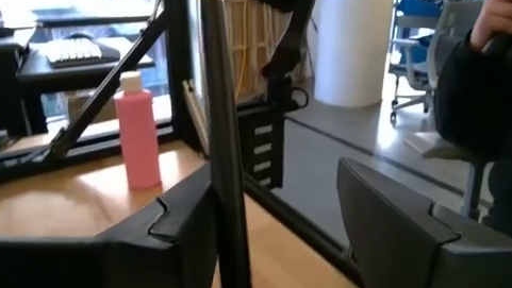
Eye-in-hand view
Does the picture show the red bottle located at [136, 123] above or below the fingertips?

above

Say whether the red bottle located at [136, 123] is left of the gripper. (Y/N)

Y

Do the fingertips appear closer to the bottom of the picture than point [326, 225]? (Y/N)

N

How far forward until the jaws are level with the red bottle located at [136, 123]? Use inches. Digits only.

13.0

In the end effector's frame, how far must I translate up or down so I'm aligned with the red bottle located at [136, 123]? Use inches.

down by 4.6

